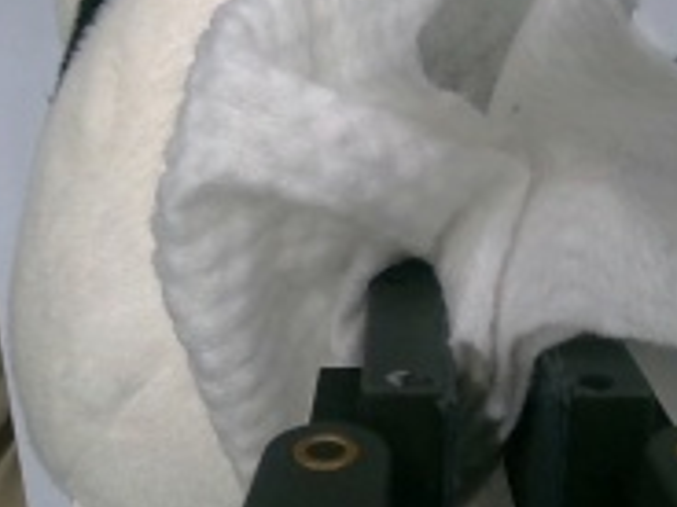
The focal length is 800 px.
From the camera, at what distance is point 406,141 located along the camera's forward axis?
0.09 meters

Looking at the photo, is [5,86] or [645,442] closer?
[645,442]

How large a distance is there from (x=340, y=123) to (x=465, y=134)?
0.053ft

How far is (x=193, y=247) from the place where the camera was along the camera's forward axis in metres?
0.09

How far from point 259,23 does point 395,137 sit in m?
0.02

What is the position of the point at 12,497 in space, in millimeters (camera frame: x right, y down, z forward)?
(-145, 110, 365)

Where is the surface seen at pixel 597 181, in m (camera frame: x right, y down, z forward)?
(0.030, -0.008, 0.091)

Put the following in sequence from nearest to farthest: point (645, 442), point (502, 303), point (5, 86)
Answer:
point (645, 442) → point (502, 303) → point (5, 86)

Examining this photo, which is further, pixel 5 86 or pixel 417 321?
pixel 5 86

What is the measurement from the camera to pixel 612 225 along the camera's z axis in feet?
0.29

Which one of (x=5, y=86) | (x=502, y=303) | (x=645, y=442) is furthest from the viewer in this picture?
(x=5, y=86)

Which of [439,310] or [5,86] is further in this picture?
[5,86]

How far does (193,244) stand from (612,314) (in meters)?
0.05

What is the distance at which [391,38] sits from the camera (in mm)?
91

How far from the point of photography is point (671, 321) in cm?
8.7

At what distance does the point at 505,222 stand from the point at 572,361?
0.069ft

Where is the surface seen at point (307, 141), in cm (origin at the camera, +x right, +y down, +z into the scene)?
(-0.3, -1.2, 8.9)

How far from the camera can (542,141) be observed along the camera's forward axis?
0.09 m

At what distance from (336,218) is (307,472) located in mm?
35

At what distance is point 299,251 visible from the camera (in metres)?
0.10

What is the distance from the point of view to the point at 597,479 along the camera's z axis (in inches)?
2.92

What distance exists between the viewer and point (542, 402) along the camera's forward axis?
0.08m

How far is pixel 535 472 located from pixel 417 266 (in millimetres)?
33
